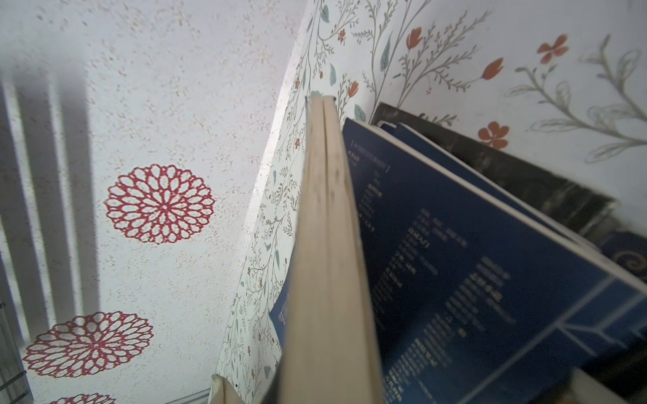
**Please determine how far apart the spot at pixel (412,274) and the spot at pixel (507,70) are. I need it in centimeters.**
approx 12.8 centimetres

**What is the distance between the camera and the spot at pixel (492,268), in centimeters?**
About 8.1 centimetres.

**depth from camera for the spot at pixel (192,117)
I need it in centimeters.**
Around 38.3 centimetres.

**Camera distance of the spot at pixel (91,27), in centimeters?**
Depth: 28.2 centimetres.

**How much deeper does the spot at pixel (160,16) sit in the image than the spot at pixel (507,70), in centimeters?**
My estimate is 17.1 centimetres.

**Pick the farther one: the spot at pixel (412,274) or the spot at pixel (266,174).**
I'd go with the spot at pixel (266,174).

